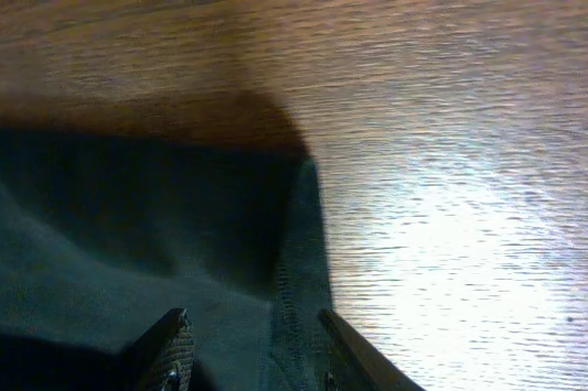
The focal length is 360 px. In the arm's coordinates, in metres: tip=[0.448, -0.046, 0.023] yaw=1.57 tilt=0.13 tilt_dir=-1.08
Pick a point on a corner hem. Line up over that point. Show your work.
Corner hem: at (290, 274)
Spot straight below the gripper: (261, 262)
Offset right in the image ≈ 0.010 m
Offset up in the image ≈ -0.005 m
Image right, in the arm's axes = (cos(yaw), sin(yaw)) = (cos(1.57), sin(1.57)) = (0.001, 1.000)
Image up, in the arm's axes = (-sin(yaw), cos(yaw)) = (-1.000, 0.001)
Move = offset right × image right + offset up × image up = 0.010 × (0.001, 1.000) + (-0.005) × (-1.000, 0.001) = (0.005, 0.010) m
Goal = tip + move = (0.448, -0.046) + (0.005, 0.010) = (0.453, -0.036) m
Distance to move = √(0.005² + 0.010²) = 0.011 m
Lined up to begin with (within 0.02 m)? 0.011 < 0.02, so yes
